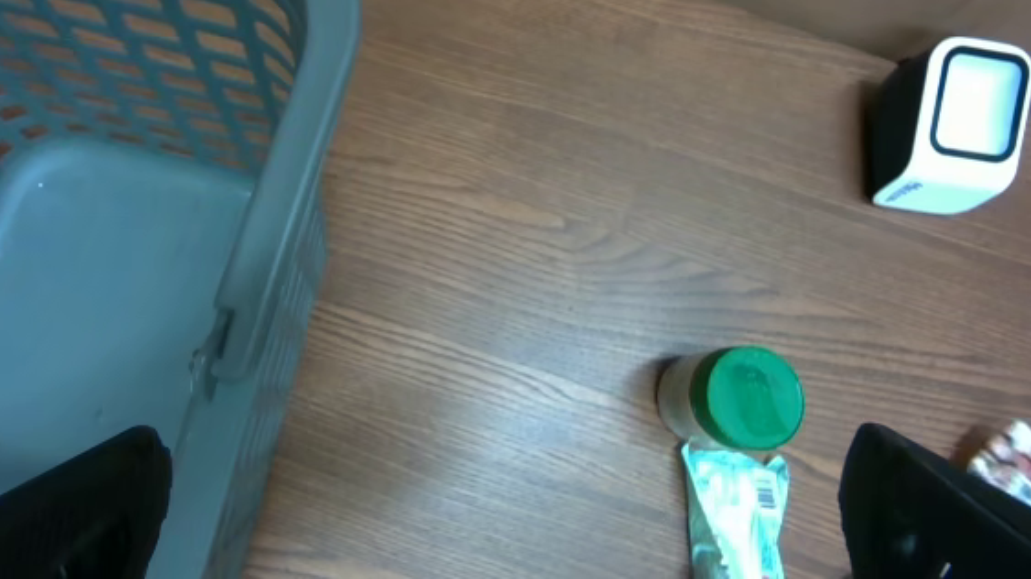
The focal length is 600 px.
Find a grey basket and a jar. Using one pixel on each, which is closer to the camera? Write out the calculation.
Grey basket: at (127, 59), depth: about 31.8 cm
Jar: at (729, 389), depth: about 37.5 cm
Compare the depths: 31.8 < 37.5
Closer to the camera: grey basket
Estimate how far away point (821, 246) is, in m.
0.500
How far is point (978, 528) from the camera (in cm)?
6.8
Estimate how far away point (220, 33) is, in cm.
27.1
